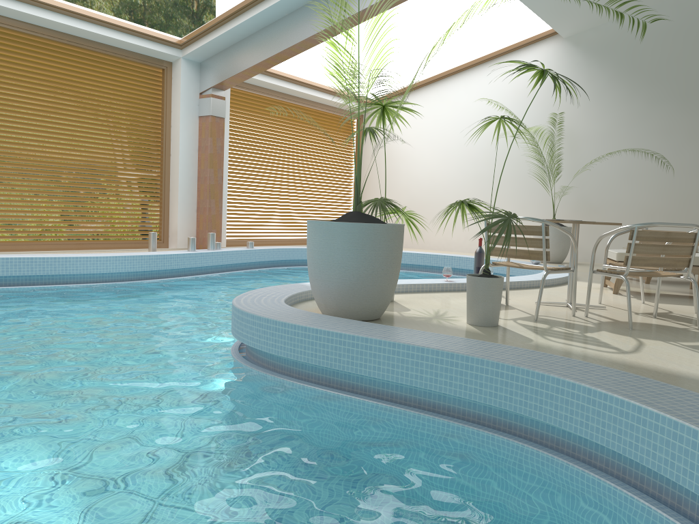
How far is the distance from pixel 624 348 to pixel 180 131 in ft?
26.3

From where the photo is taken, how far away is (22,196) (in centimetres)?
826

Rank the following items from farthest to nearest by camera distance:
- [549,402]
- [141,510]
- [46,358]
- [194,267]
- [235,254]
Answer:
[235,254]
[194,267]
[46,358]
[549,402]
[141,510]

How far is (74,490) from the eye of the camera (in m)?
2.01

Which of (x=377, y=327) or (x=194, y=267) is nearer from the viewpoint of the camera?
(x=377, y=327)

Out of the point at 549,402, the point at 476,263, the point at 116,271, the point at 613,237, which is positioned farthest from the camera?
the point at 116,271

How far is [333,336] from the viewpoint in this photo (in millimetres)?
3204

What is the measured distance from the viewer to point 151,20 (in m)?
19.2

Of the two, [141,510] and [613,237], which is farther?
[613,237]

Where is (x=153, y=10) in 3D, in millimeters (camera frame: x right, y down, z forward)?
(-6233, -7990, 19227)

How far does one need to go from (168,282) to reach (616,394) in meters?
6.27

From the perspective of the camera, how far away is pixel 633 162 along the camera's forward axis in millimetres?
10667

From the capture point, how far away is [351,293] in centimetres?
384

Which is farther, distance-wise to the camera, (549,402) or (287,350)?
(287,350)

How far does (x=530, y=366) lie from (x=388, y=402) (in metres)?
0.81

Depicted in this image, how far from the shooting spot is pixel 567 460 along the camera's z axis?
2422 millimetres

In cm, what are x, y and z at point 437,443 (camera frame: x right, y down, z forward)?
(37, 77, 257)

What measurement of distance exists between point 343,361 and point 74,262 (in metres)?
4.92

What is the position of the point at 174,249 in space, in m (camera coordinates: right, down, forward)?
(-2.83, -0.20, 9.78)

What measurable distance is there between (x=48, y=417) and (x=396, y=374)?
1.60 m

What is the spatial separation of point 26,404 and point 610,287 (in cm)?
600

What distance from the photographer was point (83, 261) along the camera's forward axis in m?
7.01

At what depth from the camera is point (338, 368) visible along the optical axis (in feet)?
10.5
